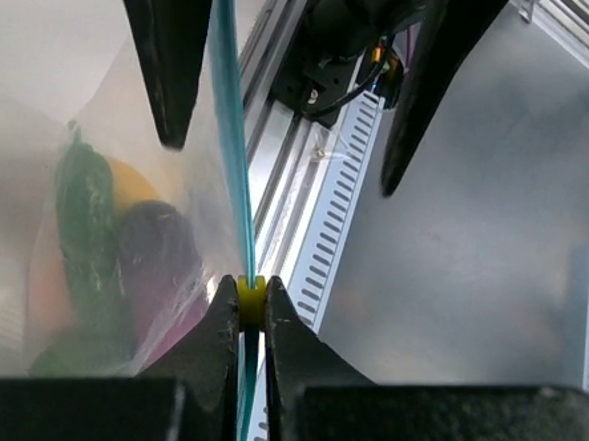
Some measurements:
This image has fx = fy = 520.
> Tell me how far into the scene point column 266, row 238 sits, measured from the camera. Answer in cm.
Roughly 43.4 cm
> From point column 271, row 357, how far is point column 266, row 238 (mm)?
Roughly 344 mm
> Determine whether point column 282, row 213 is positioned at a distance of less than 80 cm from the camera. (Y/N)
Y
